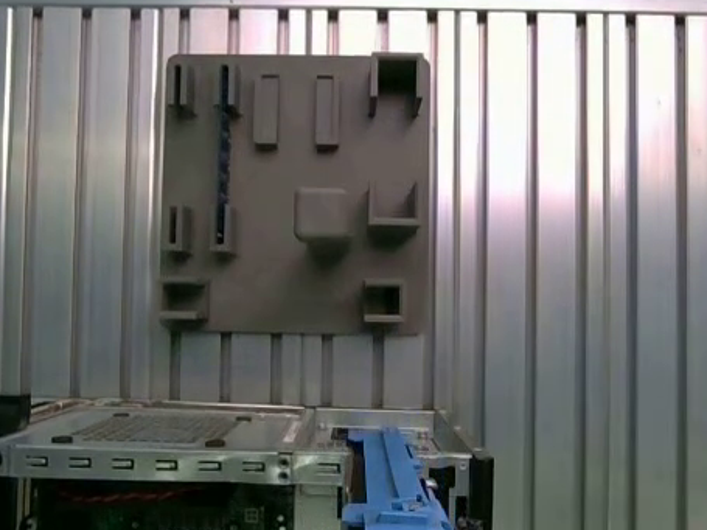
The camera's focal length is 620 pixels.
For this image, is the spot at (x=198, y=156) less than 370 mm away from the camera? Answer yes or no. no
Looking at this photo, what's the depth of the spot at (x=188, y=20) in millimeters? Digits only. 503
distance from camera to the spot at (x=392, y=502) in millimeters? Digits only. 150
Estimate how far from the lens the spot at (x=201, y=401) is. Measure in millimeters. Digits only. 472
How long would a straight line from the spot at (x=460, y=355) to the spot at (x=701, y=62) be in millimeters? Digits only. 304
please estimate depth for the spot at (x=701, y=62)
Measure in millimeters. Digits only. 498
